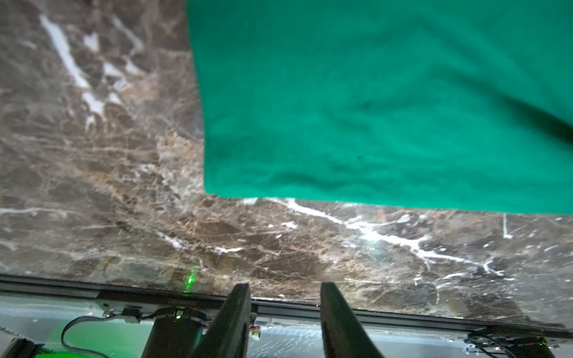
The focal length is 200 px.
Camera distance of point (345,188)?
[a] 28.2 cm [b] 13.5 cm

[b] 13.5 cm

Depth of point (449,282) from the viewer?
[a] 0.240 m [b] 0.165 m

[a] 0.240 m

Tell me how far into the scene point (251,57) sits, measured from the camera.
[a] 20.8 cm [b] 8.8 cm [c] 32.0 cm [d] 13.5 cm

[b] 8.8 cm

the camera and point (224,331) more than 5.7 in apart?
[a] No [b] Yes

[a] No

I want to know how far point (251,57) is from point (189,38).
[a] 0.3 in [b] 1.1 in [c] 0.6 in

[b] 1.1 in

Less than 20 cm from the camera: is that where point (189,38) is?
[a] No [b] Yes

[b] Yes

